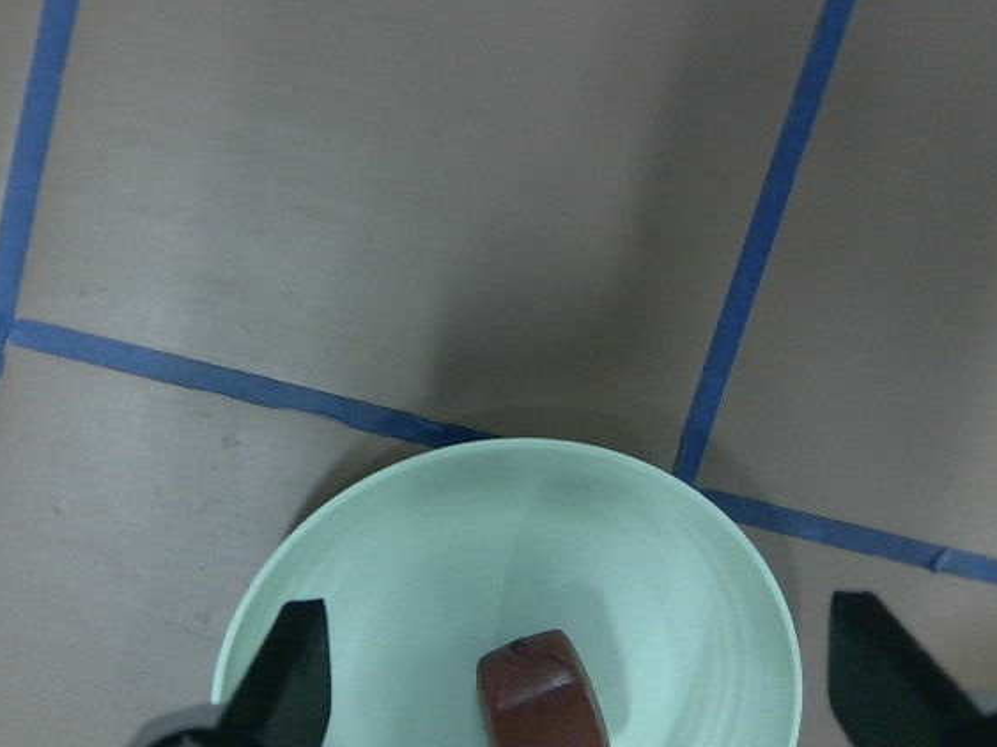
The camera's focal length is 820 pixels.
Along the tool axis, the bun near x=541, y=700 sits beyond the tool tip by 3.4 inches.
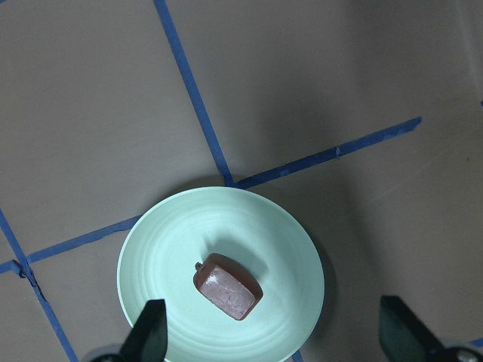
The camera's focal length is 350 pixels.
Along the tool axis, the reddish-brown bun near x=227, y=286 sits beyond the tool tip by 5.7 inches.
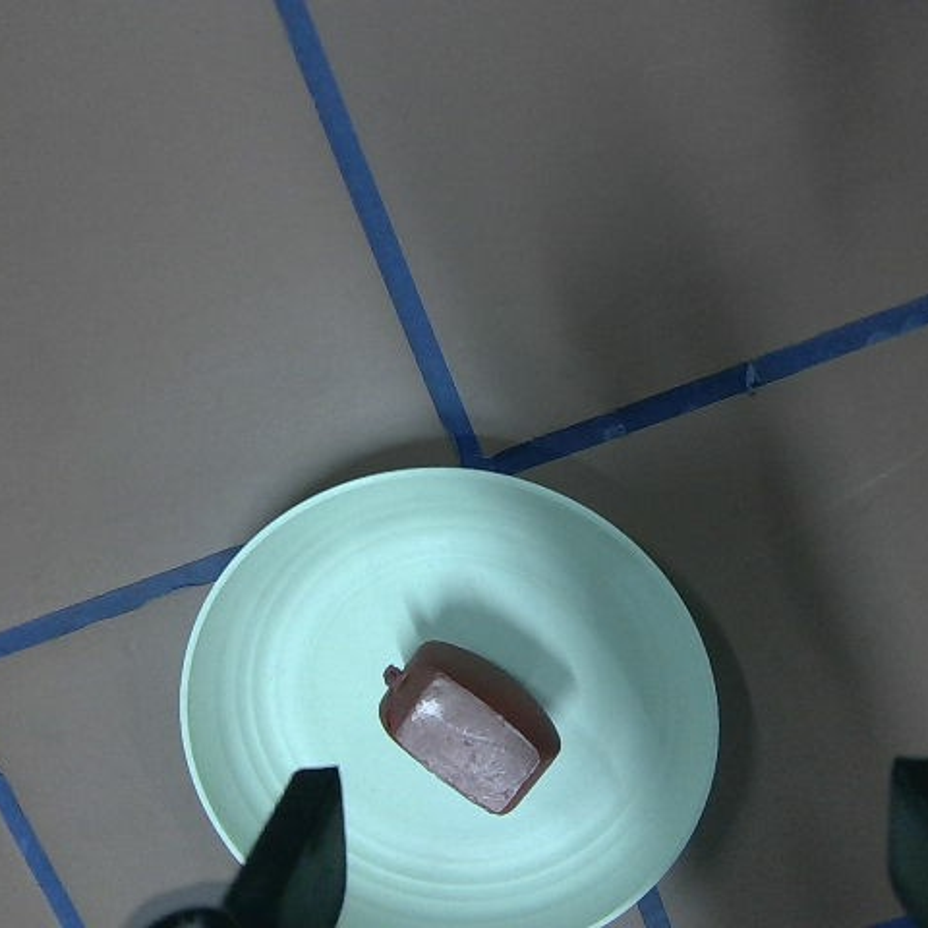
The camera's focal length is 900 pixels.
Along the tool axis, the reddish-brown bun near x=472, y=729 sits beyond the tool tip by 5.6 inches.
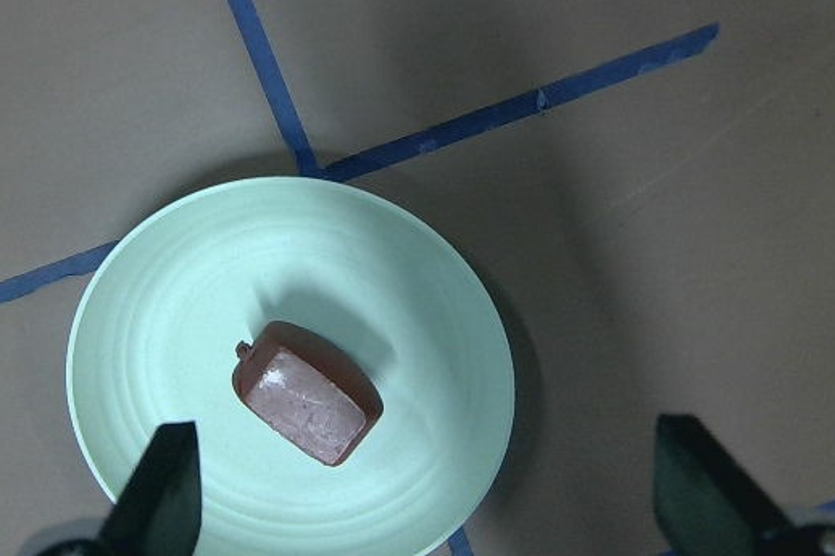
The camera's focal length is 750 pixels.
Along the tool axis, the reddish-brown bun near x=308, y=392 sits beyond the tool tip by 5.6 inches.
